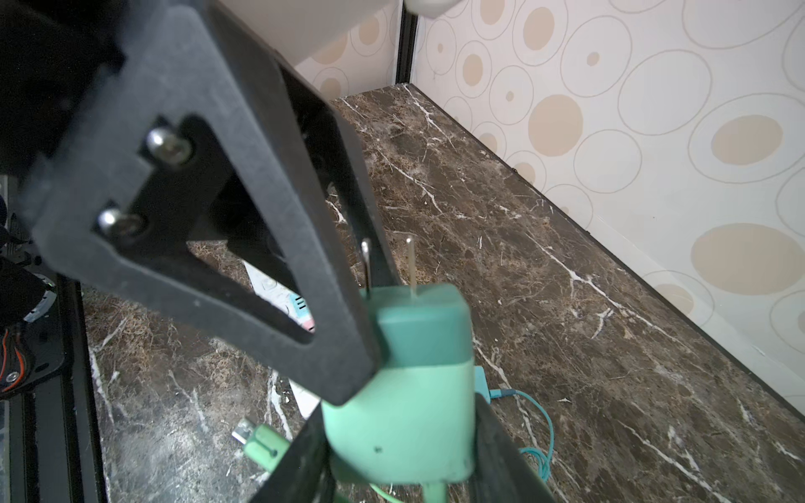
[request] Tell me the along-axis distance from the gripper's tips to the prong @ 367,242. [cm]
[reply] Around 3 centimetres.
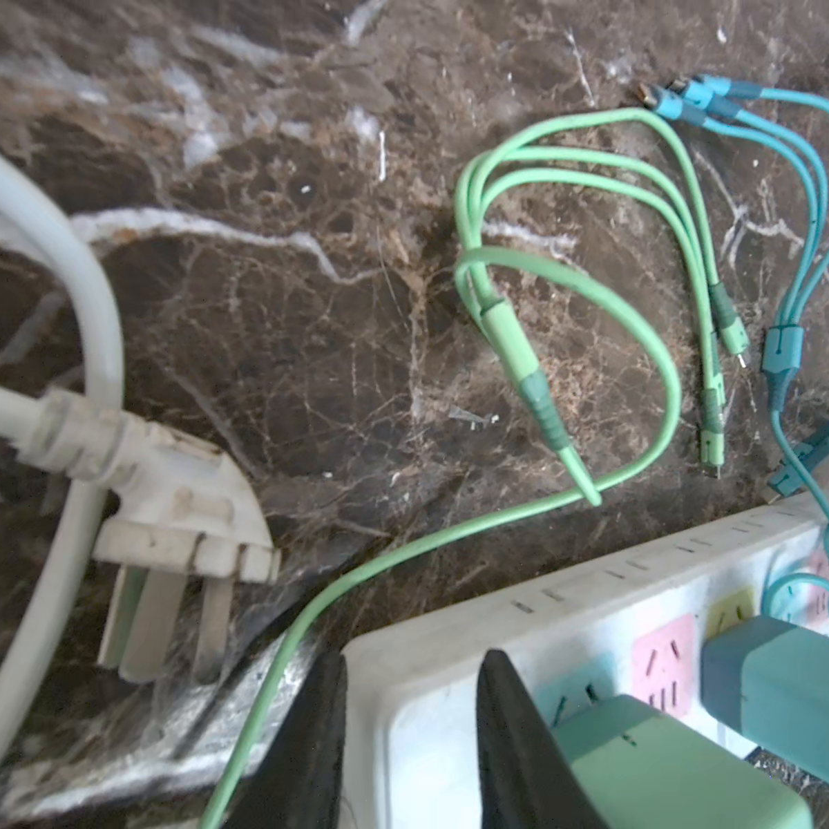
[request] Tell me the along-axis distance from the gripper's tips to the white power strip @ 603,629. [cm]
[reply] Around 3 centimetres.
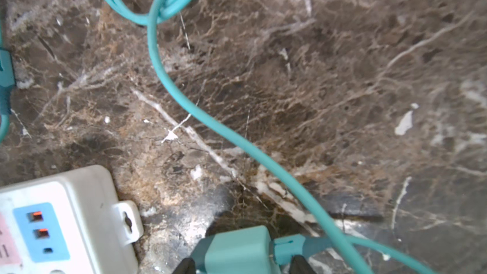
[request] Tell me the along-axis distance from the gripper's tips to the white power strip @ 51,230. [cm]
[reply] Around 2 centimetres.
